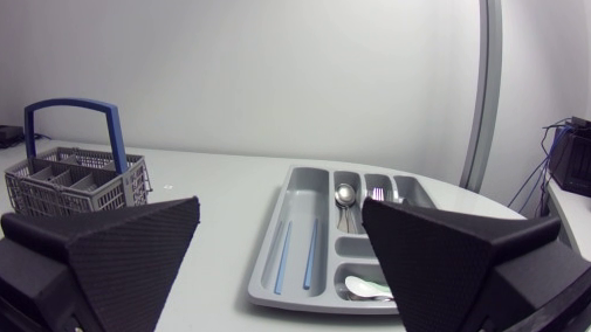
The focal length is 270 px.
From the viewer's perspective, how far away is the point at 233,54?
71.1cm

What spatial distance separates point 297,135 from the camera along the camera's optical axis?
31.76 inches

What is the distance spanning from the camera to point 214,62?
0.715m

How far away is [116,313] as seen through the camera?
48mm

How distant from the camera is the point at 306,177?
56.7 centimetres

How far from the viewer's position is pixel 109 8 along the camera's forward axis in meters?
0.613

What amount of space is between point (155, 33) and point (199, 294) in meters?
0.753

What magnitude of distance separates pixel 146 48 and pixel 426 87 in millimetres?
916

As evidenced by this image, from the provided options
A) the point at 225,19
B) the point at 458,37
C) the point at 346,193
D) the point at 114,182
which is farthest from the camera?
the point at 458,37

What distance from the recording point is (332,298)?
0.835 feet

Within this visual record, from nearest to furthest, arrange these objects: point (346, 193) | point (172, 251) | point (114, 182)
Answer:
1. point (172, 251)
2. point (114, 182)
3. point (346, 193)

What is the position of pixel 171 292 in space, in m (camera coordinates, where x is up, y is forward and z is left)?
(-0.158, 0.270, 0.145)

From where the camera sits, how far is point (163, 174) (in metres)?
0.601

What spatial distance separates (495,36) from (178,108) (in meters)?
0.948

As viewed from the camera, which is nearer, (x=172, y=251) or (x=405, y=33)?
(x=172, y=251)

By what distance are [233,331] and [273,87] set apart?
2.158 feet

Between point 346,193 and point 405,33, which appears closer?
point 346,193

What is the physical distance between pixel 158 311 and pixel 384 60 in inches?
32.76

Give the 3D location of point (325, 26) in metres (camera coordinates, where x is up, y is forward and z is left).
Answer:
(0.405, 0.698, -0.093)

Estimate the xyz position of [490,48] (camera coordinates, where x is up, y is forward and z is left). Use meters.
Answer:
(0.290, 0.511, -0.524)

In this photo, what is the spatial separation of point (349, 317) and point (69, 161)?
50.4 cm

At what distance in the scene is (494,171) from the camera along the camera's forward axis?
2.906ft

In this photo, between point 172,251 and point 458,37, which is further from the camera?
point 458,37
